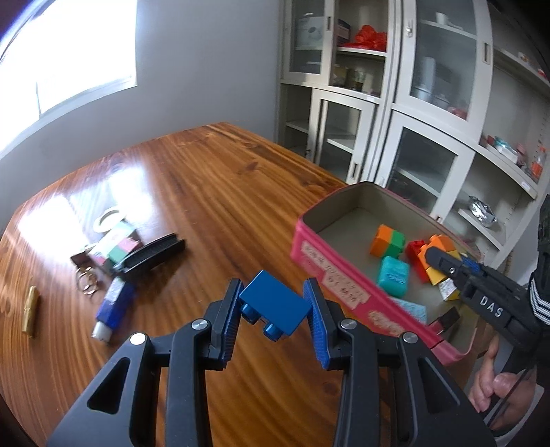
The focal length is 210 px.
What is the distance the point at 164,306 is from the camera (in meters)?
0.20

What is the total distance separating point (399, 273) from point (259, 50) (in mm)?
1518

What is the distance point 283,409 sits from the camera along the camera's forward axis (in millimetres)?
135

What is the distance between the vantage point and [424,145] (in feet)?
2.46

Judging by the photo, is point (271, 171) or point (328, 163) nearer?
point (271, 171)

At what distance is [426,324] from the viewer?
18.7 centimetres

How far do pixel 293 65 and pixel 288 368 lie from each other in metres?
1.59

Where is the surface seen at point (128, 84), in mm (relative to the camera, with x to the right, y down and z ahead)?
(-810, -820, 771)

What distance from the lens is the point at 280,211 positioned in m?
0.34

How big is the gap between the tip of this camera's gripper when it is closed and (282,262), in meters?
0.13

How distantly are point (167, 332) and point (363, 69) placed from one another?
1608mm

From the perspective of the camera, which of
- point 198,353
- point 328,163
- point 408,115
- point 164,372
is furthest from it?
point 328,163

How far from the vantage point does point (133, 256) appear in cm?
21.4

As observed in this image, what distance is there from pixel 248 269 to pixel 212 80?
1.29 meters

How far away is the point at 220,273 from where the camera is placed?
0.799 ft

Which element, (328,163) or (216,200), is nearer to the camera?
(216,200)

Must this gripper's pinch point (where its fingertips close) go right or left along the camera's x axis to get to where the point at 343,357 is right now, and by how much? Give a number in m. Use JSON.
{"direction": "right", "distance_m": 0.026}

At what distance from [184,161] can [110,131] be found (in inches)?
35.45

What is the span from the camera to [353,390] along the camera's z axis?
4.5 centimetres

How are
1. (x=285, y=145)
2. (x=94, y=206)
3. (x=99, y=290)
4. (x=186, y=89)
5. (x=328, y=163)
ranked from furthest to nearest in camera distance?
(x=285, y=145), (x=328, y=163), (x=186, y=89), (x=94, y=206), (x=99, y=290)

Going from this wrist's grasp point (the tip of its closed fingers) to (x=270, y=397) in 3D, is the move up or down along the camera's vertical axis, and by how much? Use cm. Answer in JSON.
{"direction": "down", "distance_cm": 11.3}

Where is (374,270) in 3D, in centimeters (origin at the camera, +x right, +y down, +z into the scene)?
(13.6, 5.3, 25.2)

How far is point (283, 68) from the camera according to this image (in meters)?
1.17

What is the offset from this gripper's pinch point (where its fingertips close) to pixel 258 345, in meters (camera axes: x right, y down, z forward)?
(-0.012, 0.077, 0.051)

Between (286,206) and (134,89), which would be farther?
(134,89)

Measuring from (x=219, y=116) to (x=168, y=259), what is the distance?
126.2 cm

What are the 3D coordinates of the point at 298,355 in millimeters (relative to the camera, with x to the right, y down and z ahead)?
(26, 120, 176)
